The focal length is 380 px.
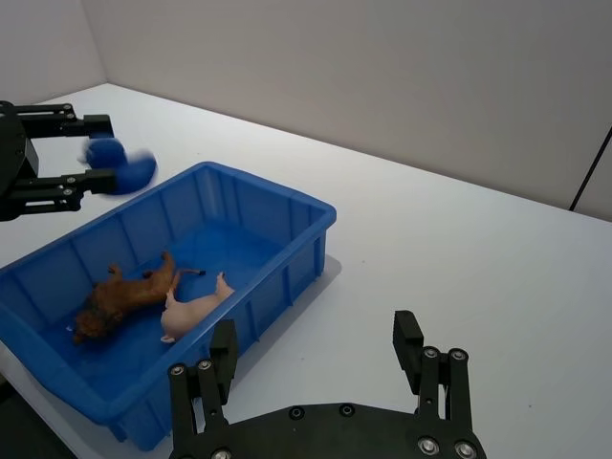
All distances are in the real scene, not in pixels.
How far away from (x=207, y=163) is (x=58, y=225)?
203mm

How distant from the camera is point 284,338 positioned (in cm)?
31.8

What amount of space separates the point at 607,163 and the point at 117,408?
487mm

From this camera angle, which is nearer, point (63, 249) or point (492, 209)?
point (63, 249)

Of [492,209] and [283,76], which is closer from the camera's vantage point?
[492,209]

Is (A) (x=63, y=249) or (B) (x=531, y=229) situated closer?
(A) (x=63, y=249)

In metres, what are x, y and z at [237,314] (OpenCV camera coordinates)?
(-0.047, 0.059, 0.264)

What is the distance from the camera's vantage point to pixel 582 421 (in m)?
0.257

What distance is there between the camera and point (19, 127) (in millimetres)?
263

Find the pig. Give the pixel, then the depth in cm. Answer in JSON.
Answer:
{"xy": [195, 307], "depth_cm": 31.3}

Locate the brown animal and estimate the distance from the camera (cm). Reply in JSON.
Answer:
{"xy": [124, 295], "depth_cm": 32.7}

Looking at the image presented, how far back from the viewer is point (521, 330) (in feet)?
1.033

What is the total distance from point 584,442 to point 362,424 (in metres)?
0.234

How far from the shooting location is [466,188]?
1.582 feet

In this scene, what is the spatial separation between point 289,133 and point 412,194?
0.255m

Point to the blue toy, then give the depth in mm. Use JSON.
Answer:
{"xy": [120, 164], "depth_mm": 276}

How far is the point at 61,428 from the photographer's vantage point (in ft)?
0.856

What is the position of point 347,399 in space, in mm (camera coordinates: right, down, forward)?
(32, 125, 276)

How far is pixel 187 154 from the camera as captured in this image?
58.2 centimetres

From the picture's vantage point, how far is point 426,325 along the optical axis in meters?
0.324
